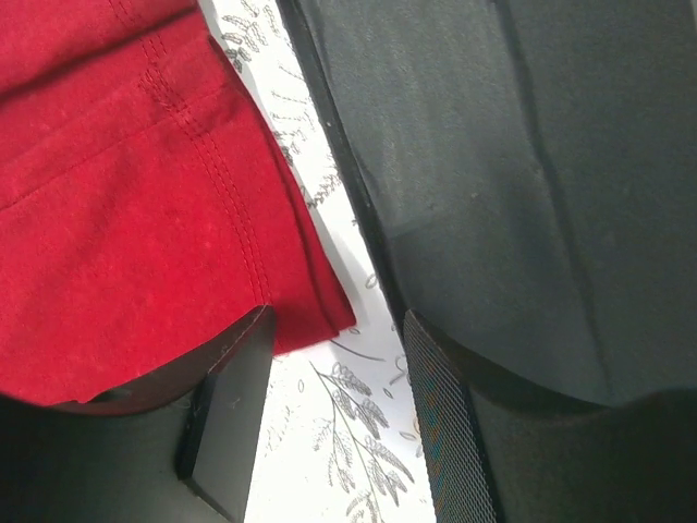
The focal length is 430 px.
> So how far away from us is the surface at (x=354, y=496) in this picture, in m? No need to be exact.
The range from the camera to the surface at (x=354, y=496) is 0.19 m.
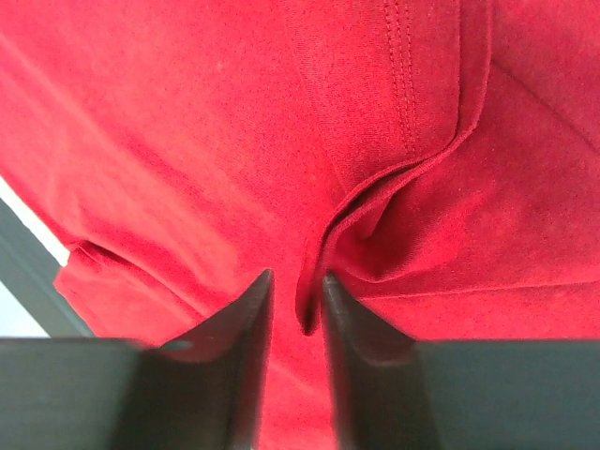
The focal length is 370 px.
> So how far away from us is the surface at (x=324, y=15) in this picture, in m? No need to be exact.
The range from the camera to the surface at (x=324, y=15) is 0.15 m.
